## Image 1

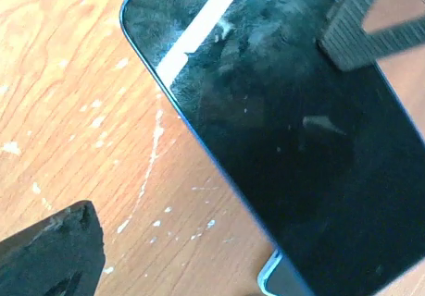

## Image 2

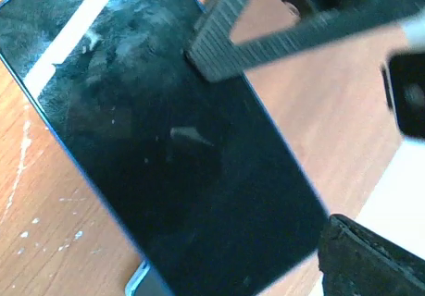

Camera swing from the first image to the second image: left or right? right
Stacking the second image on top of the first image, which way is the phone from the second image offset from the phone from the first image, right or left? left
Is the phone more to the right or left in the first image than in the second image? right
